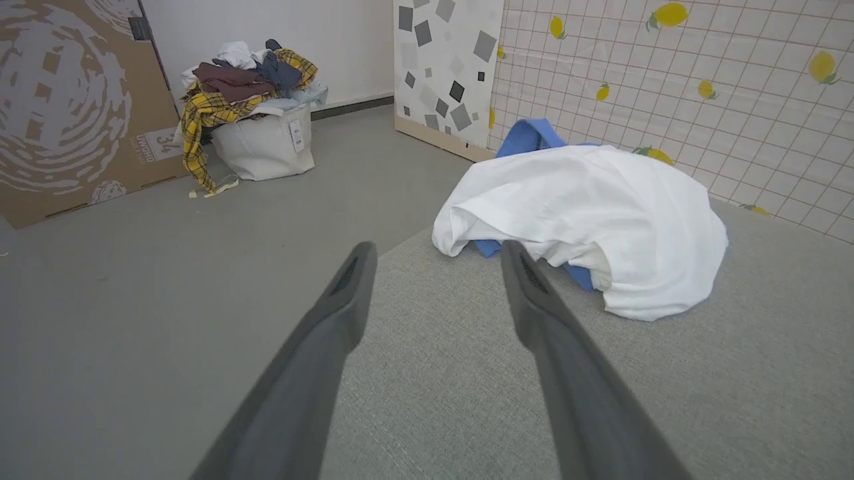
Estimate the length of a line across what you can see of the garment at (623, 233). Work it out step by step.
True span ≈ 24.7 cm
Opposite edges: (462, 176), (720, 267)
Apparent span = √((720 - 462)² + (267 - 176)²) = 274 px
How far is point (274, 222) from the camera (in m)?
1.01
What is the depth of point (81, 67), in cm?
86.8
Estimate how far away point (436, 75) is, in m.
1.29
